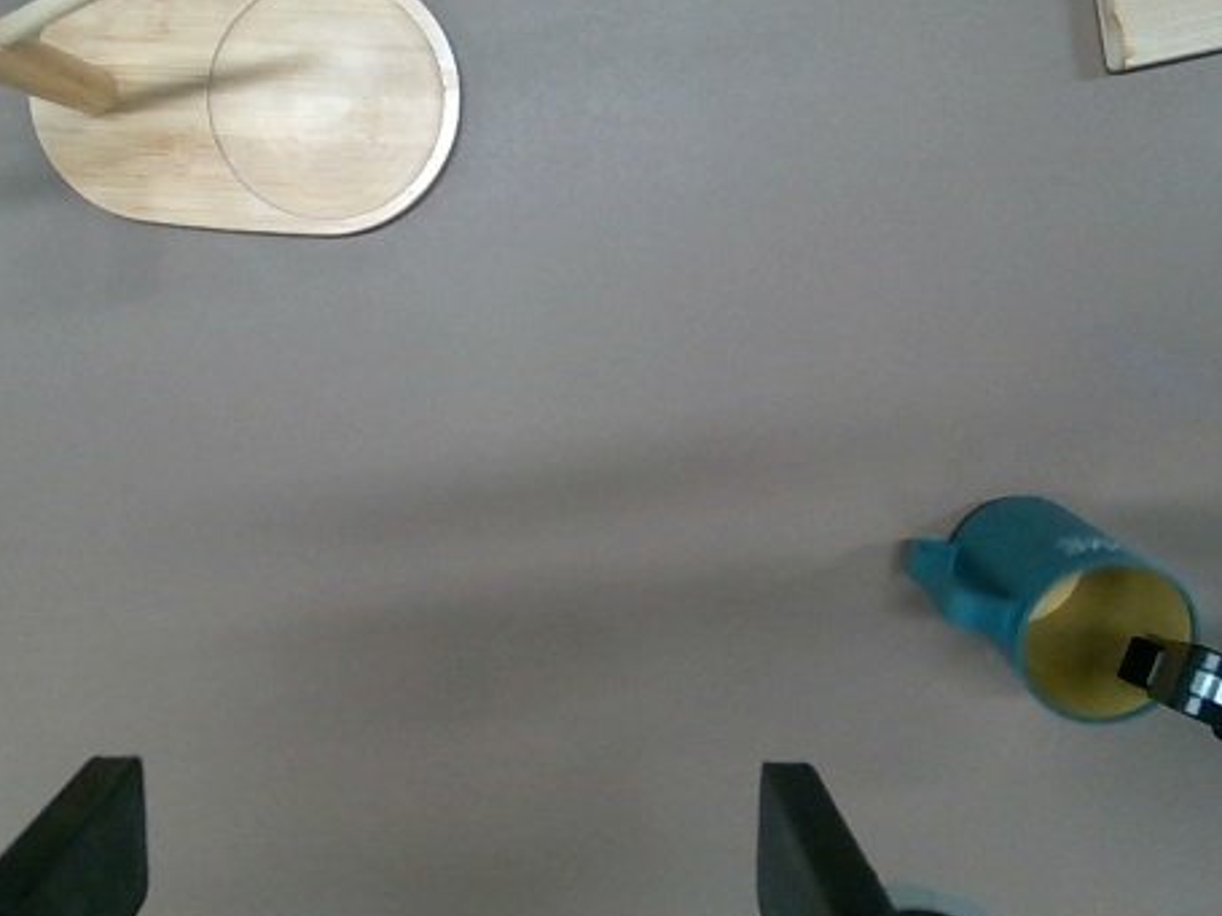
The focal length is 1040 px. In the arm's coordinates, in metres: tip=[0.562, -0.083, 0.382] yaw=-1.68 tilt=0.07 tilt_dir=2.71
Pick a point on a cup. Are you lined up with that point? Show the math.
Cup: pixel (1024, 576)
Spot straight below the gripper: (515, 410)
Offset right in the image ≈ 0.215 m
Offset up in the image ≈ -0.063 m
Image right, in the arm's axes = (cos(yaw), sin(yaw)) = (cos(-1.68), sin(-1.68)) = (-0.109, -0.994)
Image up, in the arm's axes = (-sin(yaw), cos(yaw)) = (0.994, -0.109)
Move = offset right · image right + offset up · image up = 0.215 · (-0.109, -0.994) + (-0.063) · (0.994, -0.109) = (-0.086, -0.207) m
New position = tip + move = (0.562, -0.083) + (-0.086, -0.207) = (0.476, -0.290) m
Distance to move = √((-0.086)² + (-0.207)²) = 0.224 m
Lined up (within 0.02 m)? 0.224 ≥ 0.02, so no
